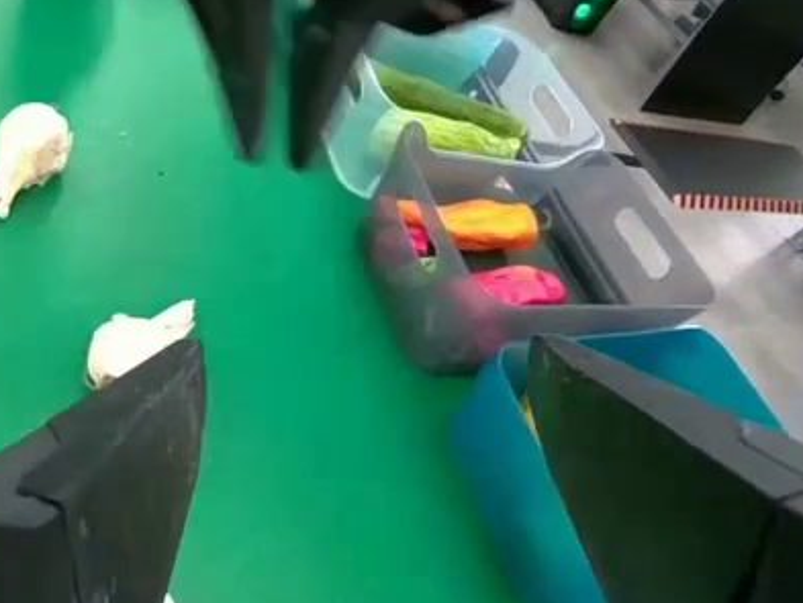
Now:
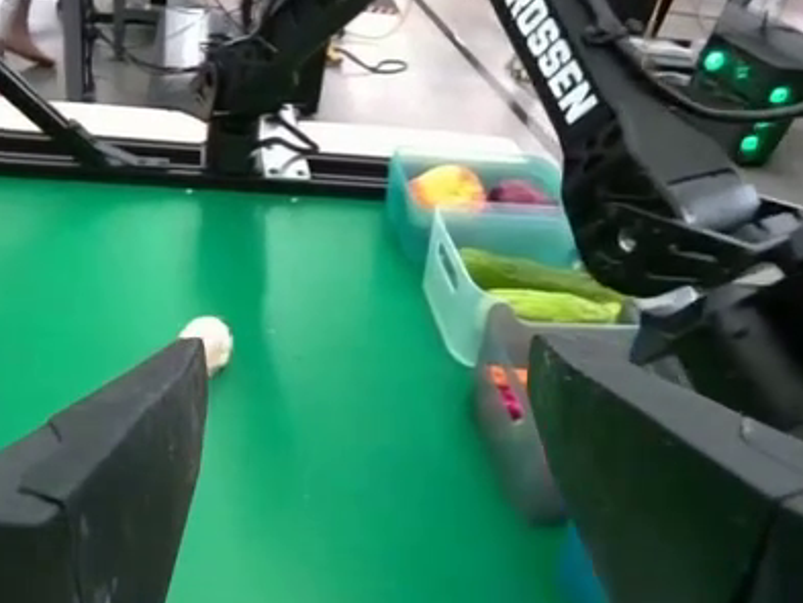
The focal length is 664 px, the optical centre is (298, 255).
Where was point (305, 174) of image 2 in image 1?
out of view
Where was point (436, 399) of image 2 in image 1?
[323, 230]
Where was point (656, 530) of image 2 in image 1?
on the gripper
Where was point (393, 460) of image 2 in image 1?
[275, 299]
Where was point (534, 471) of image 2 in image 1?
[439, 320]
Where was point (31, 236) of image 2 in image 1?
out of view
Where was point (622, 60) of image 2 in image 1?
moved
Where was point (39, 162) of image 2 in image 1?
out of view
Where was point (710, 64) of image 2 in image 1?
out of view
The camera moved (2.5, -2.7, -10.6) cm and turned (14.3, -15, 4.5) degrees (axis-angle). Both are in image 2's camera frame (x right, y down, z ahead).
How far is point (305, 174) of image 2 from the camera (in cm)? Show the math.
Match in image 1: out of view, so can't triangulate
Depth by eye ≈ 75.5 cm
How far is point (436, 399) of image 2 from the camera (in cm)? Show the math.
Match in image 1: (323, 230)
Lens distortion: small
Without the rotation = (323, 230) rotated by (-14.3, 15, -4.5) degrees = (511, 392)
Parallax in x = 511 - 436 = 75 px
Pixels from centre = 511 - 298 = 213 px
Depth = (focal length * move right - pixels from centre * move ahead) / parallax = (664 * 2.5 - 213 * (-10.6)) / 75 = (1660 - (-2257.8)) / 75 = 3917.8 / 75 = 52.2 cm
